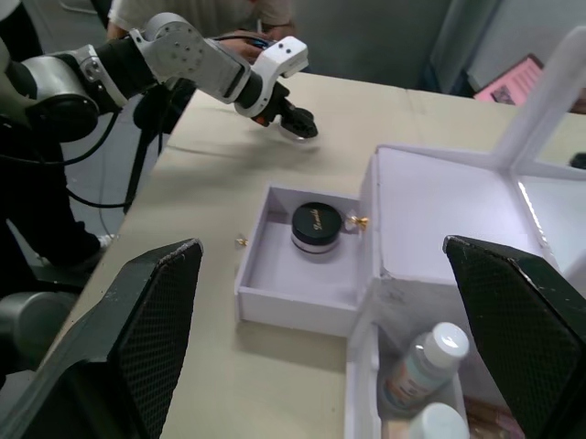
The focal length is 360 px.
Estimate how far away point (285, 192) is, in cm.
39.0
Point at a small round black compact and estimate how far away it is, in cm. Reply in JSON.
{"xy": [316, 224], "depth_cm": 37.4}
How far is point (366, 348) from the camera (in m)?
0.28
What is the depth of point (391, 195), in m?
0.30
